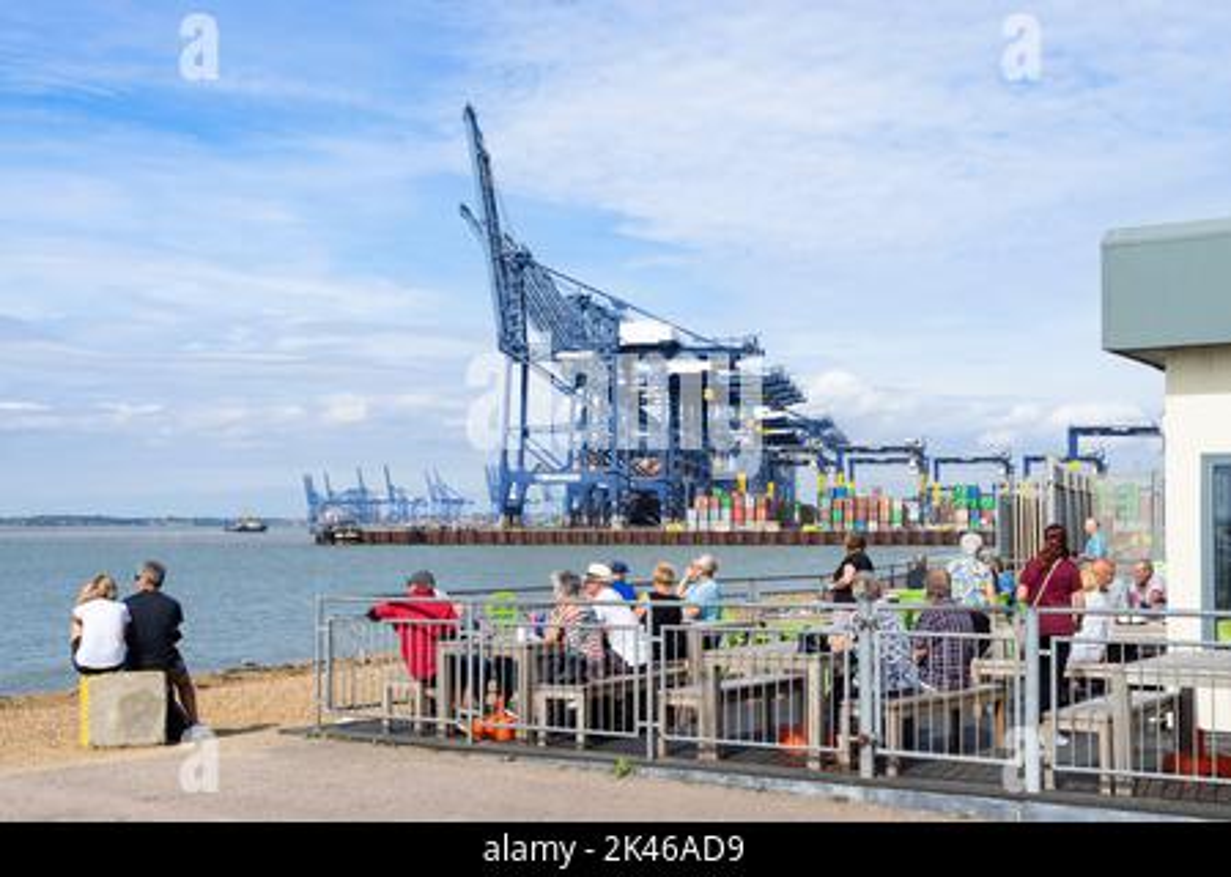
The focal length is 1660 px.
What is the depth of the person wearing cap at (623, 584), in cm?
1378.1
